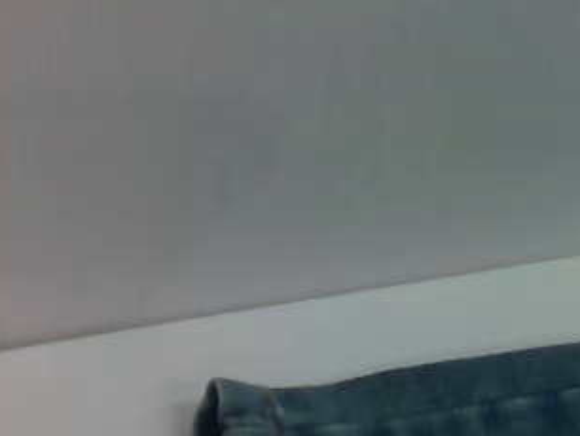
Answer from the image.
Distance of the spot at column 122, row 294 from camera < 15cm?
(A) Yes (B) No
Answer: B
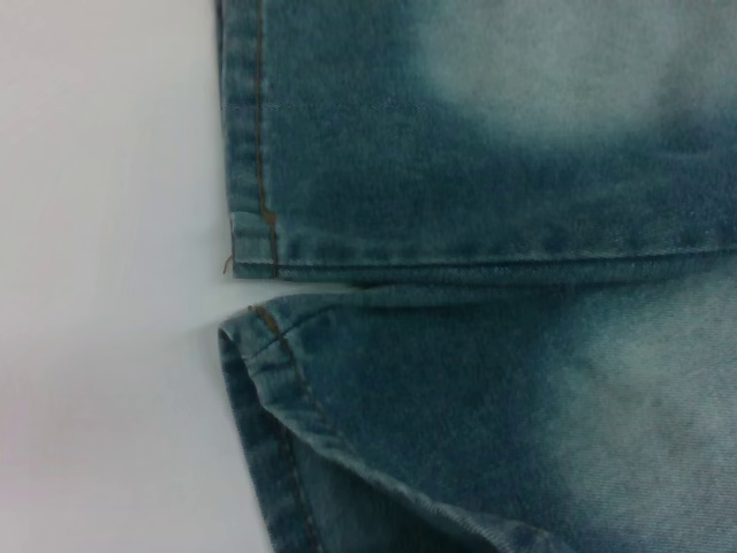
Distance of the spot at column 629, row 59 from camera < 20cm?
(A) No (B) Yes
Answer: A
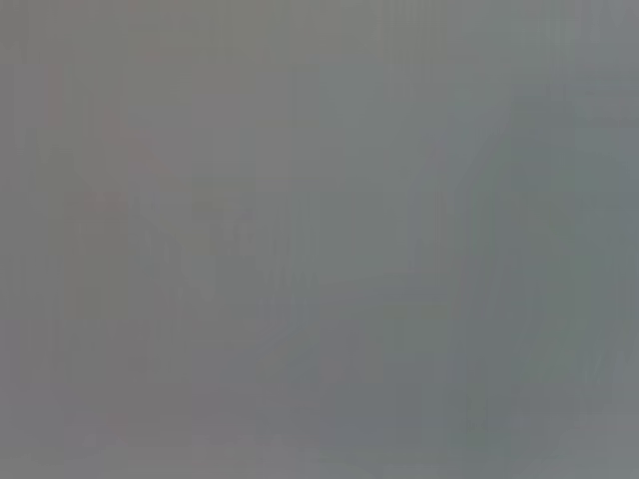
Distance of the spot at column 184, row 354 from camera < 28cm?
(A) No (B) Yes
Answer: A
